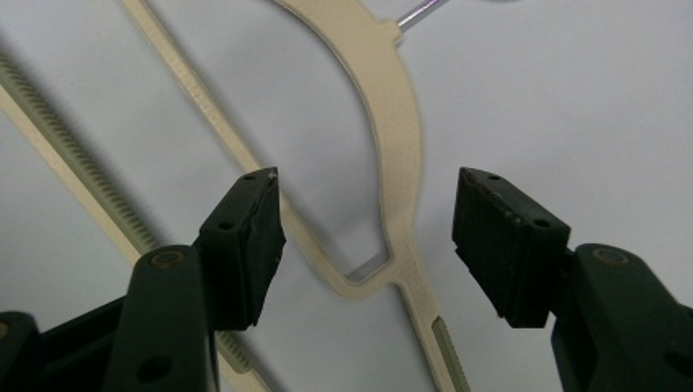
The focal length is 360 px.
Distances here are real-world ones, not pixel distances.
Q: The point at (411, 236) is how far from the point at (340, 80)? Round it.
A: 0.07 m
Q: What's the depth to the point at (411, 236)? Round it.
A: 0.14 m
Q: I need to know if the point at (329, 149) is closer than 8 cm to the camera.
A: No
